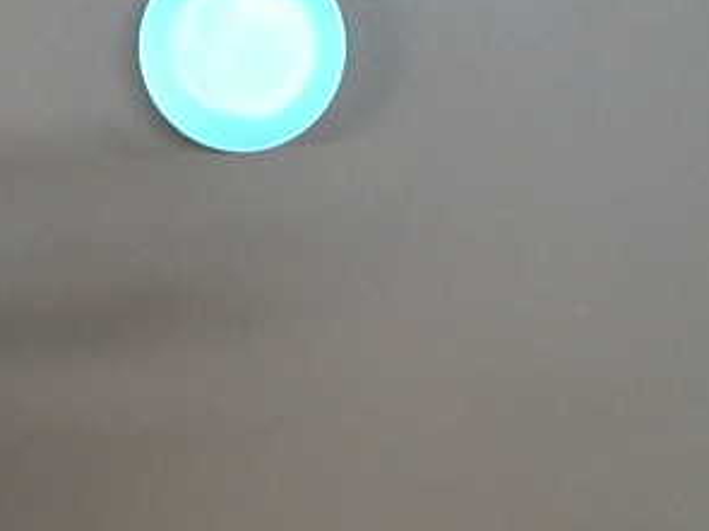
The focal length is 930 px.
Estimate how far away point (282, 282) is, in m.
0.618
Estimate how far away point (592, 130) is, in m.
0.581
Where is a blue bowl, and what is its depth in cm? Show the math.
Pixel: (243, 44)
Edge pixels: (140, 48), (344, 48)
Size in pixels = 344 - 140 = 204 px
Physical size ≈ 12.3 cm
Depth = focal length · physical size / size in pixels = 930 · 12.3 / 204 = 56.1 cm
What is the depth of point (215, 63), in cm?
57.8
